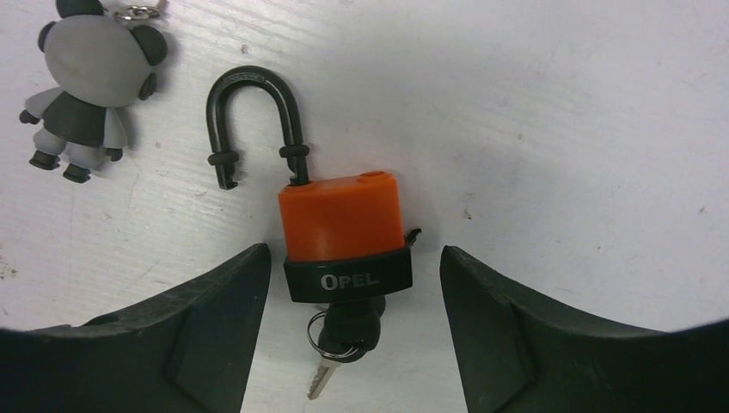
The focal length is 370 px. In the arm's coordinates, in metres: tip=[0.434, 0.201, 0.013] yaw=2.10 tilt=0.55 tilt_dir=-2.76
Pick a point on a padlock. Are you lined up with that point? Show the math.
Padlock: at (347, 245)
Going straight down, the gripper lands at: (354, 251)
Offset right in the picture ≈ -0.004 m
Offset up in the picture ≈ 0.011 m
Picture right, in the arm's axes = (cos(yaw), sin(yaw)) = (cos(2.10), sin(2.10)) = (-0.505, 0.863)
Picture up, in the arm's axes = (-sin(yaw), cos(yaw)) = (-0.863, -0.505)
Move = offset right × picture right + offset up × picture up = -0.004 × (-0.505, 0.863) + 0.011 × (-0.863, -0.505) = (-0.007, -0.009) m
Goal = tip + move = (0.434, 0.201) + (-0.007, -0.009) = (0.427, 0.192) m
Length of the move = √((-0.007)² + (-0.009)²) = 0.011 m
Lined up (within 0.02 m)? 0.011 < 0.02, so yes
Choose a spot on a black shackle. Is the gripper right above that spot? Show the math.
Black shackle: at (244, 77)
Going straight down, the gripper lands at: (354, 251)
Offset right in the picture ≈ -0.037 m
Offset up in the picture ≈ 0.066 m
Picture right, in the arm's axes = (cos(yaw), sin(yaw)) = (cos(2.10), sin(2.10)) = (-0.505, 0.863)
Picture up, in the arm's axes = (-sin(yaw), cos(yaw)) = (-0.863, -0.505)
Move = offset right × picture right + offset up × picture up = -0.037 × (-0.505, 0.863) + 0.066 × (-0.863, -0.505) = (-0.038, -0.065) m
Goal = tip + move = (0.434, 0.201) + (-0.038, -0.065) = (0.396, 0.136) m
Length of the move = √((-0.038)² + (-0.065)²) = 0.075 m
Lined up (within 0.02 m)? 0.075 ≥ 0.02, so no
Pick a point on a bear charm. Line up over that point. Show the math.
Bear charm: at (105, 55)
Going straight down, the gripper lands at: (354, 251)
Offset right in the picture ≈ -0.074 m
Offset up in the picture ≈ 0.072 m
Picture right, in the arm's axes = (cos(yaw), sin(yaw)) = (cos(2.10), sin(2.10)) = (-0.505, 0.863)
Picture up, in the arm's axes = (-sin(yaw), cos(yaw)) = (-0.863, -0.505)
Move = offset right × picture right + offset up × picture up = -0.074 × (-0.505, 0.863) + 0.072 × (-0.863, -0.505) = (-0.025, -0.100) m
Goal = tip + move = (0.434, 0.201) + (-0.025, -0.100) = (0.409, 0.101) m
Length of the move = √((-0.025)² + (-0.100)²) = 0.103 m
Lined up before moving (within 0.02 m)? 0.103 ≥ 0.02, so no
